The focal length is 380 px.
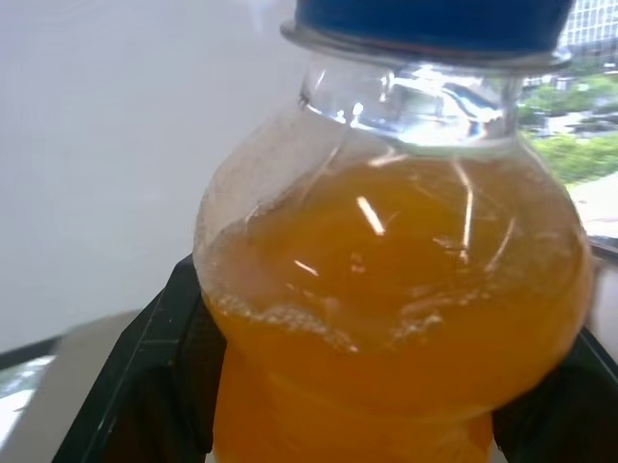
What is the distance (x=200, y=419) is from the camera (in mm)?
66

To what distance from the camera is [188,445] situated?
65 millimetres

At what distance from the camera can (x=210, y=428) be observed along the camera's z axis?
7.0cm

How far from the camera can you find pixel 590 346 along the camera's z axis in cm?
6.9

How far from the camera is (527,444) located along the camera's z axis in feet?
0.234

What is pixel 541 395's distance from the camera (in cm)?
6.5

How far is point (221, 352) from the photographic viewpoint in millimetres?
69

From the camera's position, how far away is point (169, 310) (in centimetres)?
6.5

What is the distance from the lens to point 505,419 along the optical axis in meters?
0.069
